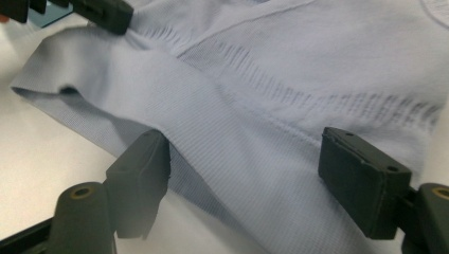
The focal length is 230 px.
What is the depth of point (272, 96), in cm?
13.9
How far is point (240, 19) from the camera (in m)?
0.169
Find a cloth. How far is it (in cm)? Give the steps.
Pixel: (234, 73)
Edges: (70, 127), (432, 127)
Size in pixels = 432 − 70 = 362 px
Physical size ≈ 22.5 cm
Distance = focal length × physical size ÷ size in pixels = 230 × 22.5 ÷ 362 = 14.3 cm
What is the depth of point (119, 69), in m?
0.168
